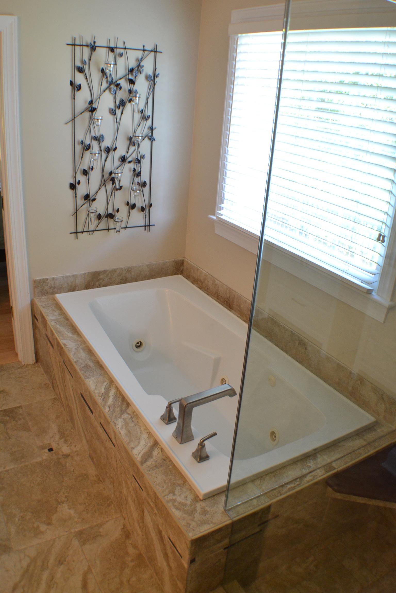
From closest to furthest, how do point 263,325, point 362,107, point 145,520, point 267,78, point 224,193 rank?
point 362,107
point 263,325
point 145,520
point 267,78
point 224,193

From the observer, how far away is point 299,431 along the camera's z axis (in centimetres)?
142

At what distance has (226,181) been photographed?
9.37ft

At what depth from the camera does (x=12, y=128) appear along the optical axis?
2539mm

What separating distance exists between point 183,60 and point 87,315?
5.56 feet

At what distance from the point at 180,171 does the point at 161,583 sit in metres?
2.42

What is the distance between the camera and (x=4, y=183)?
2.64 meters

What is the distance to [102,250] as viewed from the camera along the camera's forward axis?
122 inches

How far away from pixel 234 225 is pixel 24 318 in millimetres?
1452

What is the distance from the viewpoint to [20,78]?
8.13 ft

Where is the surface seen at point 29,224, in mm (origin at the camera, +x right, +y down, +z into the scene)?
(-1007, -432, 2781)

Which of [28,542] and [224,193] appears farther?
[224,193]

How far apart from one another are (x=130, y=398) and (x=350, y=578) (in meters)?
1.17

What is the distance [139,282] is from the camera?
3244 millimetres

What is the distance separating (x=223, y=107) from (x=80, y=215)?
1.09m

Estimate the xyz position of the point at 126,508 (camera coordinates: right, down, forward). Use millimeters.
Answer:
(-300, 892, 1965)

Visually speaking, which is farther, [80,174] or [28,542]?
[80,174]

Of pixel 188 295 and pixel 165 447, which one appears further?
pixel 188 295

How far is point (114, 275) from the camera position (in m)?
3.19

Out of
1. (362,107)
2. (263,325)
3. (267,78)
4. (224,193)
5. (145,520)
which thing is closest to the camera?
(362,107)

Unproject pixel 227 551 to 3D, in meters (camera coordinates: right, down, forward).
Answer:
(0.10, 0.89, 1.62)

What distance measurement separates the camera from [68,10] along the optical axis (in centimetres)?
249

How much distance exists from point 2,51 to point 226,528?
2.45 m
